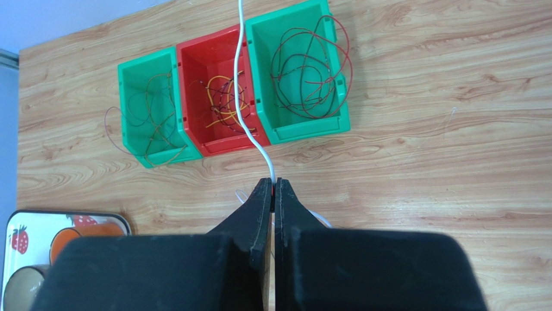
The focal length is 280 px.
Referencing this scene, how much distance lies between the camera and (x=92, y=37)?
0.614 m

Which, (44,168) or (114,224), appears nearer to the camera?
(114,224)

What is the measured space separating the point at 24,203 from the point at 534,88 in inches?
38.63

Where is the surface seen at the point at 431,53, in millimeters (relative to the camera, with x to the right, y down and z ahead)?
(229, -145, 396)

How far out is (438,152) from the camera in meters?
0.384

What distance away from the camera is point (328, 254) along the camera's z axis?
0.107 ft

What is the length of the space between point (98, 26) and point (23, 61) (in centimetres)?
24.8

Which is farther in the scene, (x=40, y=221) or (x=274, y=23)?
(x=40, y=221)

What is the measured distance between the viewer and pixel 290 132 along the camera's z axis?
411 mm

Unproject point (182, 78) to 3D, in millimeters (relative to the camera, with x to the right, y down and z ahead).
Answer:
(-140, -118, 431)

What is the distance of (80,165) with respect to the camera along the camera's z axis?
59.6 centimetres

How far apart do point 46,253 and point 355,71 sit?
0.735 m

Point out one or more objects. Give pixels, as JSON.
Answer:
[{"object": "whitish cable", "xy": [236, 84]}]

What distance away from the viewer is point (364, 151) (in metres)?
0.415

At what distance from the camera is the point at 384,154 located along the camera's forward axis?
40.6 centimetres

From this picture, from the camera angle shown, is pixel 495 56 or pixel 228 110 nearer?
pixel 495 56

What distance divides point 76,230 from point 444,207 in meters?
0.580

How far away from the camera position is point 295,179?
44.5cm
